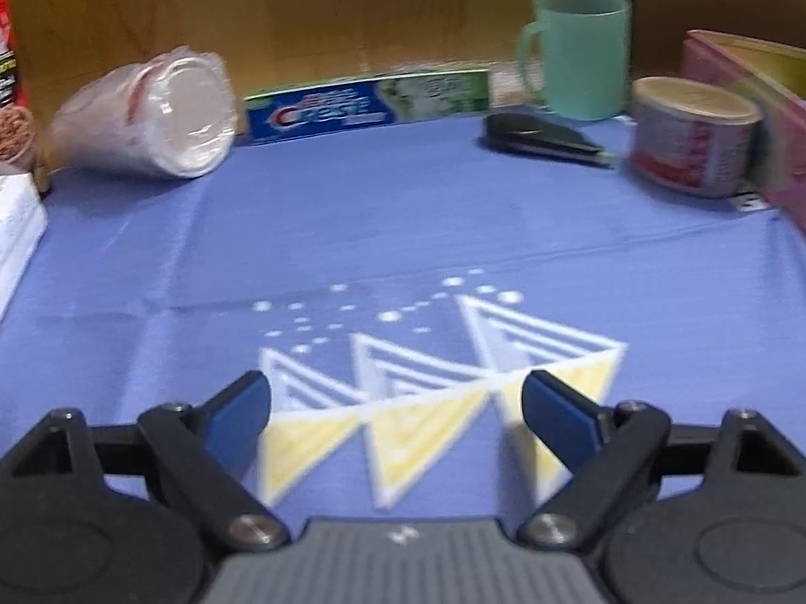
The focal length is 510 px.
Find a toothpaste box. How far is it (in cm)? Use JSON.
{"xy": [351, 103], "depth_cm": 38.3}
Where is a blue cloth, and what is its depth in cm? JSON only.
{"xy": [152, 292], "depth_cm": 22.4}
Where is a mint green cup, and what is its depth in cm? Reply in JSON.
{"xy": [580, 27], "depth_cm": 34.5}
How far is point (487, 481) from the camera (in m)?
0.142
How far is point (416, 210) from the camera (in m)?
0.274
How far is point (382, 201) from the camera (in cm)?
28.4
